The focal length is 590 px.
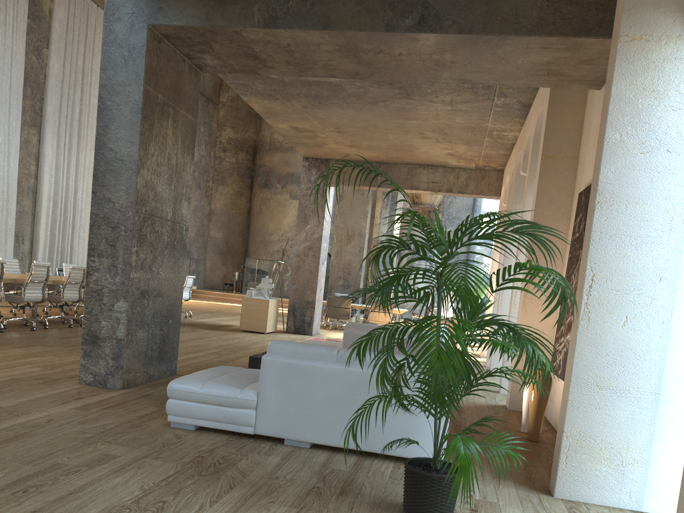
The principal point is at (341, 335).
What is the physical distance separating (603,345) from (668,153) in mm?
1168

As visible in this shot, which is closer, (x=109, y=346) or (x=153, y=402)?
(x=153, y=402)

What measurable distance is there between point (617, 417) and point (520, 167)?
656 centimetres

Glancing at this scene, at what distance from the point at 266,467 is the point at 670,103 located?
321 cm

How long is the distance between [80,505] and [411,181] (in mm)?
10755

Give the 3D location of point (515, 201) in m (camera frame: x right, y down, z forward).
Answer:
(2.75, -2.13, 9.31)

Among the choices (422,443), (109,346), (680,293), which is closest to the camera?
(422,443)

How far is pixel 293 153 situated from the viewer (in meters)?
26.4

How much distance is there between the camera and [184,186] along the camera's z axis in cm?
618

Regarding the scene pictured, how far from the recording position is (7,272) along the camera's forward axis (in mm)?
10688

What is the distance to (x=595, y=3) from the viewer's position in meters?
4.50

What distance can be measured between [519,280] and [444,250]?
44 centimetres

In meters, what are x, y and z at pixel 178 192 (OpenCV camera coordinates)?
(-1.69, -1.49, 6.07)

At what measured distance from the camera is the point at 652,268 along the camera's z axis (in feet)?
11.4

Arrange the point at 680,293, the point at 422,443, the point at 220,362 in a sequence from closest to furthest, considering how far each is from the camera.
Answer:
1. the point at 422,443
2. the point at 220,362
3. the point at 680,293

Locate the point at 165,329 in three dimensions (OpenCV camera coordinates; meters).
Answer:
(-1.85, -0.07, 6.14)

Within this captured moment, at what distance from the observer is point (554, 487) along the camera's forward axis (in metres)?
3.68

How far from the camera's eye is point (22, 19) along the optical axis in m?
14.7

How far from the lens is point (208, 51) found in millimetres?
5633

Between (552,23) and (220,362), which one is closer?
(552,23)

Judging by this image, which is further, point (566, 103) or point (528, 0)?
point (566, 103)

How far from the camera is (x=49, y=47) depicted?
15.8 m

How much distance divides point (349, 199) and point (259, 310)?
8649 mm
